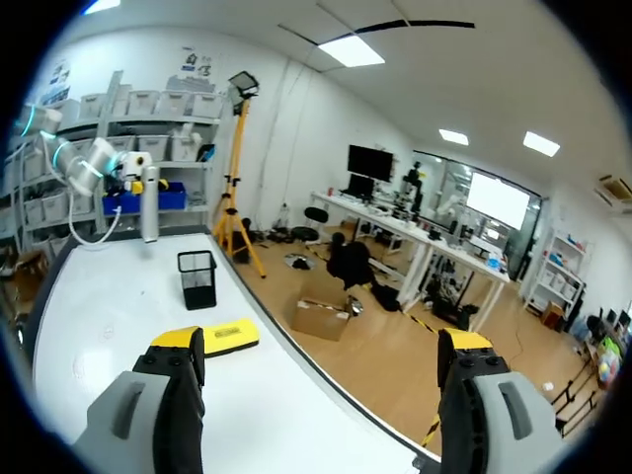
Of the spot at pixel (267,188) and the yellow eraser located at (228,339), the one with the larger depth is the spot at pixel (267,188).
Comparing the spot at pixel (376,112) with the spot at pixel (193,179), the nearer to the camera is the spot at pixel (193,179).
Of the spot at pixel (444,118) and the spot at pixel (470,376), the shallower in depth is the spot at pixel (470,376).
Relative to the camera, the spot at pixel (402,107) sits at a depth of 3.1 m.
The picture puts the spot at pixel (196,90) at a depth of 1.3 m.
